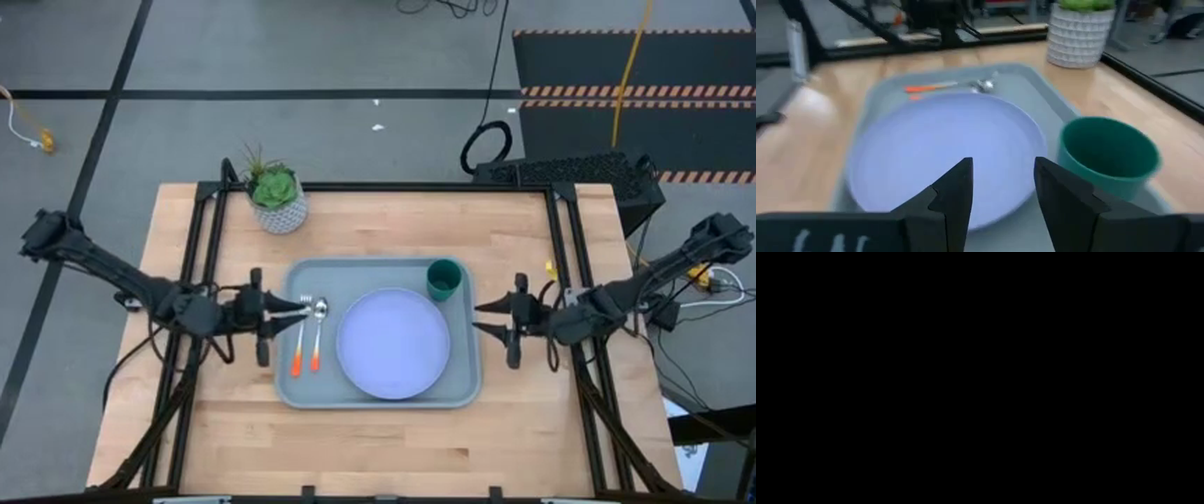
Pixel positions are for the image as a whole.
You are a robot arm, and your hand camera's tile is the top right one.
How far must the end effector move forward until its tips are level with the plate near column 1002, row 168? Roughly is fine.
7 in
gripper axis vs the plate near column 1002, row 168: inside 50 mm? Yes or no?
no
